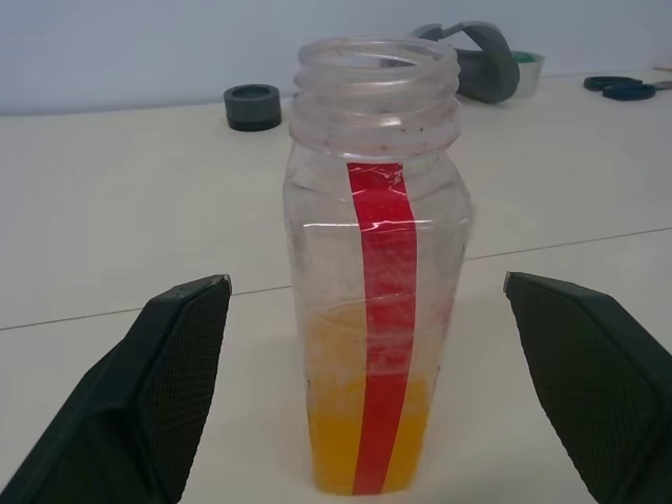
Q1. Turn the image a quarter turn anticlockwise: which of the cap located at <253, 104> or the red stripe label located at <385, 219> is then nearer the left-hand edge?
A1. the cap

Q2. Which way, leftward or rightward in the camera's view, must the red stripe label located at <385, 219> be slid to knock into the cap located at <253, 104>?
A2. leftward

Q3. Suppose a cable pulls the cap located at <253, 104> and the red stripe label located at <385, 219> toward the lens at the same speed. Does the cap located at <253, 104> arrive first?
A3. no

